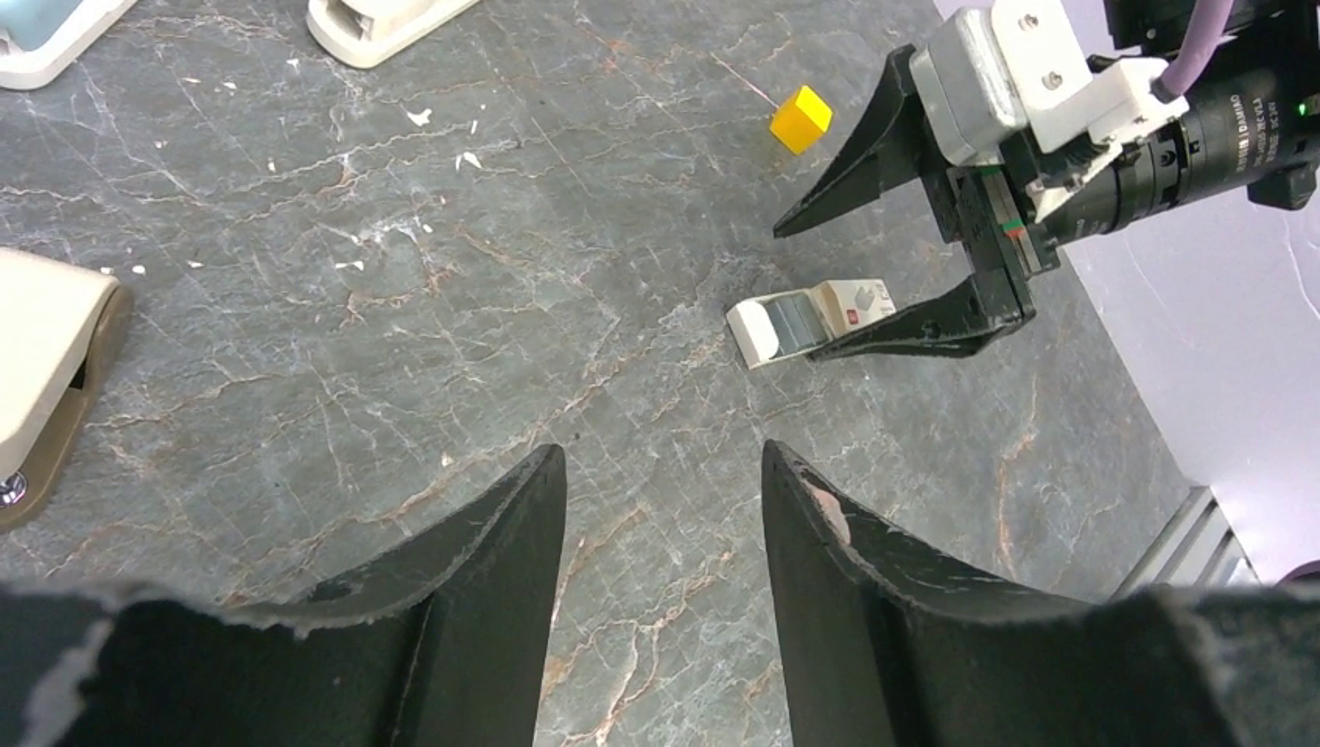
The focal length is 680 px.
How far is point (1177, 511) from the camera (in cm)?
57.0
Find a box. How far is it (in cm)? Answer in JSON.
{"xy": [811, 318], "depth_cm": 34.5}
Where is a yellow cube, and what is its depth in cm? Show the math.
Position in the image: (802, 119)
Opposite edges: (780, 142), (822, 100)
Apparent size = sqrt((822 - 780)**2 + (142 - 100)**2) = 59 px
Actual size ~ 3.5 cm
Depth = focal length * actual size / apparent size = 680 * 3.5 / 59 = 40.3 cm
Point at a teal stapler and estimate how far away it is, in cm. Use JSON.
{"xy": [47, 33], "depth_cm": 19.5}
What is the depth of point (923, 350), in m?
0.318
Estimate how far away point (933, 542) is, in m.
0.359
